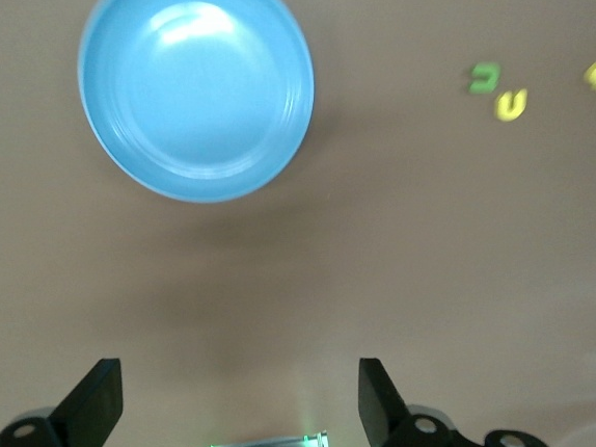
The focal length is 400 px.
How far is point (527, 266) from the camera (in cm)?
45.7
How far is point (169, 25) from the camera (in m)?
0.340
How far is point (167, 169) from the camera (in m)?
0.380
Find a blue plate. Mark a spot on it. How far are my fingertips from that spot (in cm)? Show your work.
Where the fingertips would meet: pixel (241, 366), depth ≈ 16.4 cm
Blue plate: pixel (197, 82), depth ≈ 35.9 cm
Ahead = object depth - fingertip depth = 35.9 - 16.4 = 19.5 cm
Right of the fingertips ≈ -5.1 cm
Down from the fingertips ≈ -18.0 cm
Total distance = √(ahead² + right² + down²) = √(19.5² + (-5.1)² + (-18.0)²) = 27.0 cm
